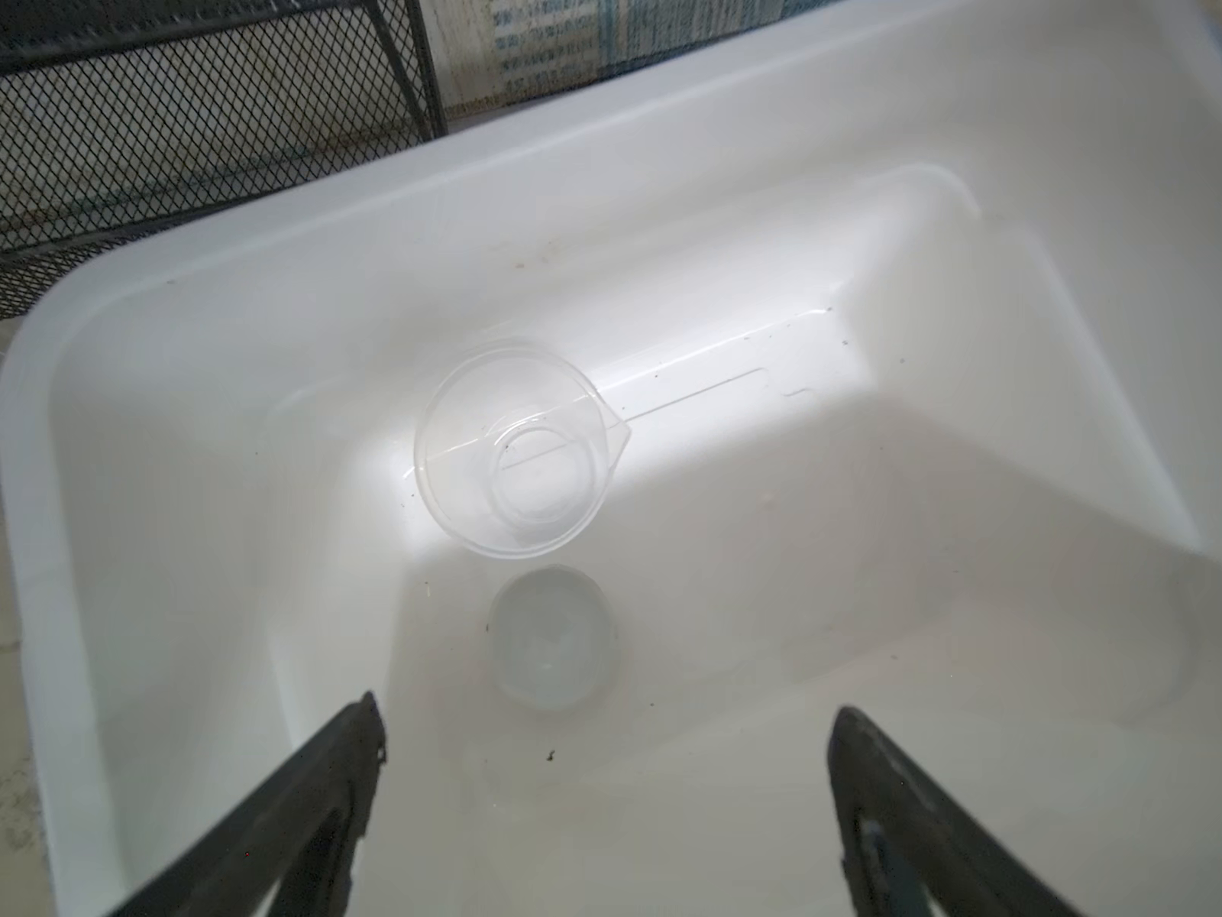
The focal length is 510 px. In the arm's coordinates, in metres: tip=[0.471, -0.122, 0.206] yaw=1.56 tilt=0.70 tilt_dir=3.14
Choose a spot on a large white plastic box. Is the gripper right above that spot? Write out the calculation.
Large white plastic box: pixel (218, 262)
Going straight down, the gripper lands at: (601, 634)
Error right in the image ≈ -0.099 m
Error up in the image ≈ 0.101 m
Image right, in the arm's axes = (cos(yaw), sin(yaw)) = (cos(1.56), sin(1.56)) = (0.011, 1.000)
Image up, in the arm's axes = (-sin(yaw), cos(yaw)) = (-1.000, 0.011)
Move = error right × image right + error up × image up = -0.099 × (0.011, 1.000) + 0.101 × (-1.000, 0.011) = (-0.102, -0.098) m
Target = tip + move = (0.471, -0.122) + (-0.102, -0.098) = (0.369, -0.220) m
Distance to move = √((-0.102)² + (-0.098)²) = 0.141 m
Lined up (within 0.02 m)? 0.141 ≥ 0.02, so no
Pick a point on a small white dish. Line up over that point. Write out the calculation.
Small white dish: pixel (552, 635)
Going straight down, the gripper lands at: (601, 634)
Error right in the image ≈ -0.025 m
Error up in the image ≈ 0.000 m
Image right, in the arm's axes = (cos(yaw), sin(yaw)) = (cos(1.56), sin(1.56)) = (0.011, 1.000)
Image up, in the arm's axes = (-sin(yaw), cos(yaw)) = (-1.000, 0.011)
Move = error right × image right + error up × image up = -0.025 × (0.011, 1.000) + 0.000 × (-1.000, 0.011) = (0.000, -0.025) m
Target = tip + move = (0.471, -0.122) + (0.000, -0.025) = (0.471, -0.147) m
Distance to move = √(0.000² + (-0.025)²) = 0.025 m
Lined up to begin with (within 0.02 m)? 0.025 ≥ 0.02, so no
